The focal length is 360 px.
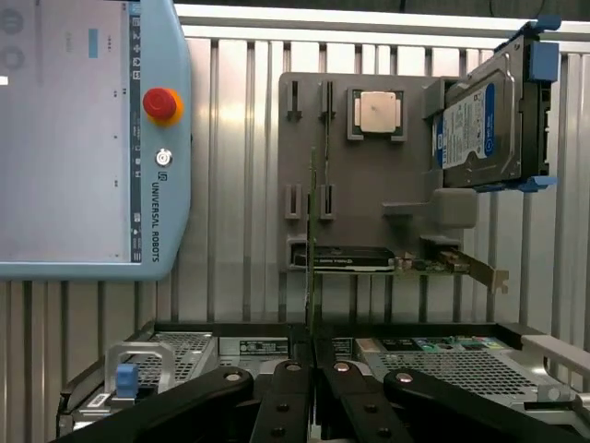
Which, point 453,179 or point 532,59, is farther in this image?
point 453,179

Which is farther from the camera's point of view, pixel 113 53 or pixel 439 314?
pixel 439 314

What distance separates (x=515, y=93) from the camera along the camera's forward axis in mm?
259

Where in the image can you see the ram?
(312, 248)

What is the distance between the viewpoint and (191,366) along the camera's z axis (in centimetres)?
31.5

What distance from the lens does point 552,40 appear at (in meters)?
0.42

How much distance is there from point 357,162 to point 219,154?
0.495 feet

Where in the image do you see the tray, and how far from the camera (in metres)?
(369, 184), 0.399 metres

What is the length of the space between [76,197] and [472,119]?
38.4 centimetres

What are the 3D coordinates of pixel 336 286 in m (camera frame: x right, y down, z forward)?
(0.047, 0.068, 0.409)

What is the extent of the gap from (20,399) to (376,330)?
398mm

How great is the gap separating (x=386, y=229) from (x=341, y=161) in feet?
0.30

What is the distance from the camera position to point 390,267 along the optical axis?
330 millimetres

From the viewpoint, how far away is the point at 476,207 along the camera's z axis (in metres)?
0.26

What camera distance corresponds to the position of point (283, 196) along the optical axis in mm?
394

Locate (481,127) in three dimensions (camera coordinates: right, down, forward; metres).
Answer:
(0.157, -0.082, 0.301)

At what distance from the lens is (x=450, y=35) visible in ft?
1.36

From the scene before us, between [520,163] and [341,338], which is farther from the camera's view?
[341,338]

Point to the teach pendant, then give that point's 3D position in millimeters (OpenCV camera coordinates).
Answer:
(83, 138), at (-212, -87, 361)

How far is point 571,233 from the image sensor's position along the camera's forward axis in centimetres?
41.9
